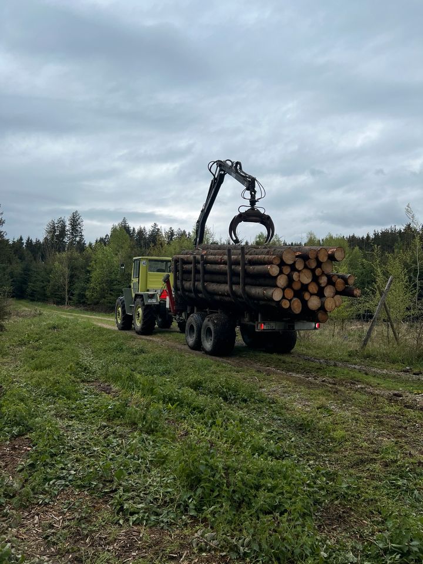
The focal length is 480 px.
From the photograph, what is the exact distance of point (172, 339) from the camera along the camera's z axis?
646 inches

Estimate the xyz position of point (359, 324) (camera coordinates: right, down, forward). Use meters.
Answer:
(6.08, 1.72, 19.58)

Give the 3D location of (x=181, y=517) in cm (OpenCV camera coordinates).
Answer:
(-26, 203, 411)

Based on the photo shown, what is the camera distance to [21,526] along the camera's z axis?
4.04 meters

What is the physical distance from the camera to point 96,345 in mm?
13664

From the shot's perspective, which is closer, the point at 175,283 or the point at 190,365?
the point at 190,365

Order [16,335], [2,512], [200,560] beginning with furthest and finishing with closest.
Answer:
[16,335]
[2,512]
[200,560]

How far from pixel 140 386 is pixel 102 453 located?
106 inches

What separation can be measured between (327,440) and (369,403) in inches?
81.3

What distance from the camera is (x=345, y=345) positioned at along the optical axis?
13.9 metres

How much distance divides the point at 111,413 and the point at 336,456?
308cm

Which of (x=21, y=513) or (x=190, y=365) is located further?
(x=190, y=365)

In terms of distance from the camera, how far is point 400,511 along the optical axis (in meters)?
4.07

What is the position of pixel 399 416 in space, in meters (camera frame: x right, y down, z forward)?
(2.71, 1.94, 6.88)

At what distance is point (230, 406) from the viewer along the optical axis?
716 centimetres

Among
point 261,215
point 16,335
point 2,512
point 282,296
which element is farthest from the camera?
point 16,335

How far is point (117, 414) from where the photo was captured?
6.62m

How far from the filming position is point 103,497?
4.45 meters

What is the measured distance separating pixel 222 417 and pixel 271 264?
171 inches

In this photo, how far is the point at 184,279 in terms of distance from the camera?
14312mm

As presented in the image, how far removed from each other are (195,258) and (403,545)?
10.3 meters

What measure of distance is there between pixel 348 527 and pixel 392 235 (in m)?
59.6

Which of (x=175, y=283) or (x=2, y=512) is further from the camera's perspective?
(x=175, y=283)
